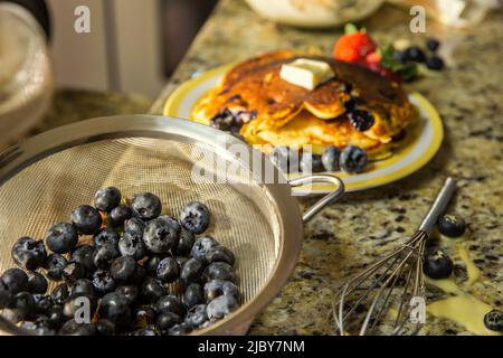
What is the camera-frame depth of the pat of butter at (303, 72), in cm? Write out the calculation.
Opposite edges: (281, 65), (335, 76)
Actual span across the line of sight ~ 3.4 cm
Span in pixels = sqrt((335 - 281)**2 + (76 - 65)**2) = 55 px
Focal length ~ 890 px
Depth = focal length * actual span / span in pixels = 890 * 3.4 / 55 = 55.0 cm
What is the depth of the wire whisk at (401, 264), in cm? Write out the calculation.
Opposite edges: (456, 186), (332, 315)
Actual span across the line of sight ~ 8.7 cm
Span in pixels = sqrt((456 - 332)**2 + (315 - 186)**2) = 179 px
Depth = focal length * actual span / span in pixels = 890 * 8.7 / 179 = 43.3 cm
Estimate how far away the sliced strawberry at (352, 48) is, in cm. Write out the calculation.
Opposite edges: (333, 48), (376, 48)
Actual span across the line of sight ~ 3.0 cm
Span in pixels = 376 - 333 = 43 px
Depth = focal length * actual span / span in pixels = 890 * 3.0 / 43 = 62.1 cm
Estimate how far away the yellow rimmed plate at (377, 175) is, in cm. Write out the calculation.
Opposite edges: (162, 107), (438, 151)
Actual span across the line of sight ~ 17.3 cm
Span in pixels = sqrt((438 - 162)**2 + (151 - 107)**2) = 279 px
Depth = focal length * actual span / span in pixels = 890 * 17.3 / 279 = 55.2 cm
